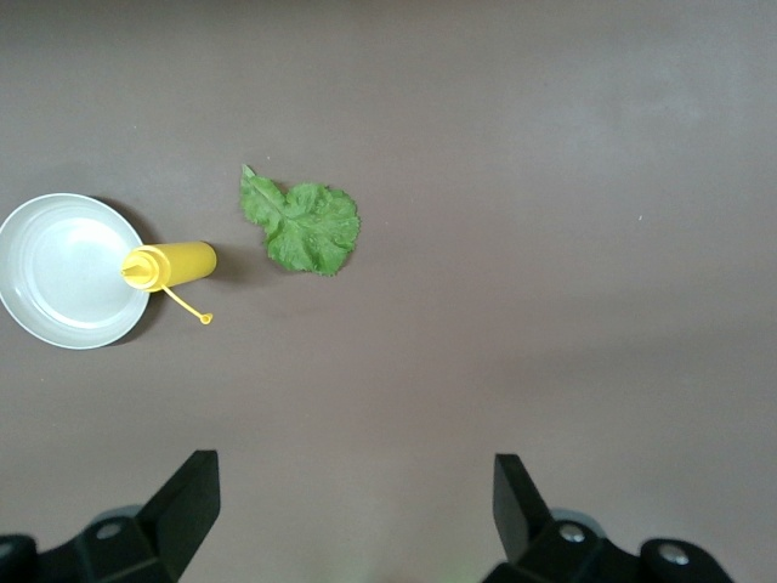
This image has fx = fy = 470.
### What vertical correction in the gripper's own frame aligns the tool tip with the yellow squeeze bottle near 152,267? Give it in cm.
Up: 5.0 centimeters

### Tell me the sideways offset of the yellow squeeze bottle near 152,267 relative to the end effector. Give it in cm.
Left: 22.2 centimeters

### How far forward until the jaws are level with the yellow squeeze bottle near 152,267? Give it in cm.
30.6 centimeters

